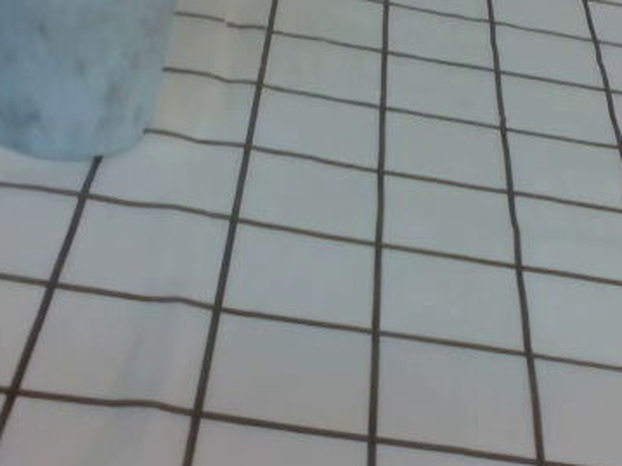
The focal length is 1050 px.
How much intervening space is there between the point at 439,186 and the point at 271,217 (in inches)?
2.64

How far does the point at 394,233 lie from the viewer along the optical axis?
0.359m

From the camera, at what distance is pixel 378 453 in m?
0.290

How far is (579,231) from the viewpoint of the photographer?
0.375 m

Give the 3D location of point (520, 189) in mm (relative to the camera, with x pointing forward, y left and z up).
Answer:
(388, -78, 16)

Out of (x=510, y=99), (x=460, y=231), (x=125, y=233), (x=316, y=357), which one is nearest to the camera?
(x=316, y=357)

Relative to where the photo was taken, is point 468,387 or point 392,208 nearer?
point 468,387

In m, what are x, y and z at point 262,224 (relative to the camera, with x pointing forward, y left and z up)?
(0.351, 0.016, 0.003)

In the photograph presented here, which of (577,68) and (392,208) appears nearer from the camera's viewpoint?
(392,208)

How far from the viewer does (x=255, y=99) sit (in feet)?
1.317

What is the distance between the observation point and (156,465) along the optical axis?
27.6cm

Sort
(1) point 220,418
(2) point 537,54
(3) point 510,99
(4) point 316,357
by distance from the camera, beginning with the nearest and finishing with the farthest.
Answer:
(1) point 220,418 → (4) point 316,357 → (3) point 510,99 → (2) point 537,54

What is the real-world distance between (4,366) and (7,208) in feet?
0.210

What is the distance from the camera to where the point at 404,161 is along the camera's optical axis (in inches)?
15.31

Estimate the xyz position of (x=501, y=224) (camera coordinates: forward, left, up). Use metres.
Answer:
(0.371, -0.068, 0.003)

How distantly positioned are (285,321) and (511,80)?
179mm

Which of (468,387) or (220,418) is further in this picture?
(468,387)

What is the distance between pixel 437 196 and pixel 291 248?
0.209 feet

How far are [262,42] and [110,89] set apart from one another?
110 millimetres

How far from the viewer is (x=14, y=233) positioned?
32.9 centimetres

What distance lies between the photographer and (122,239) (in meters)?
0.335

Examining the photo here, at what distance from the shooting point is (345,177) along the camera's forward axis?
37.6 cm

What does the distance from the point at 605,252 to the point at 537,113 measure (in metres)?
0.081
